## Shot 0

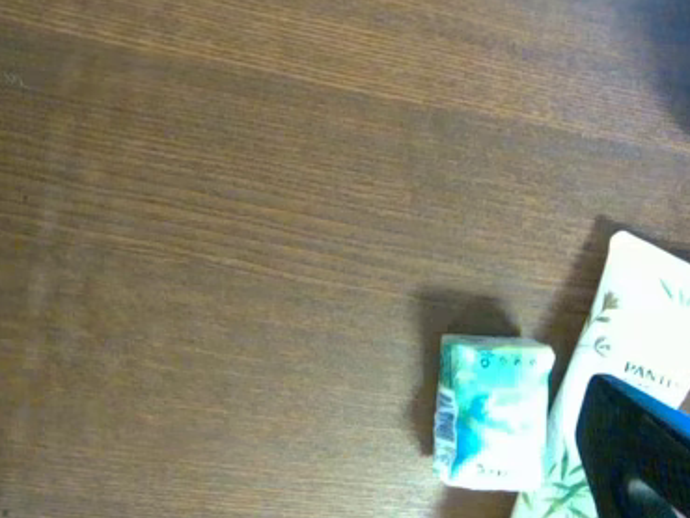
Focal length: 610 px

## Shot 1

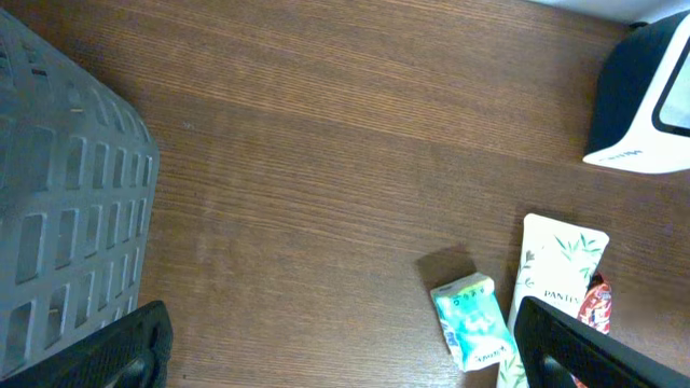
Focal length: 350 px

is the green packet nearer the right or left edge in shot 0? Right.
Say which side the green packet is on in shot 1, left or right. Right.
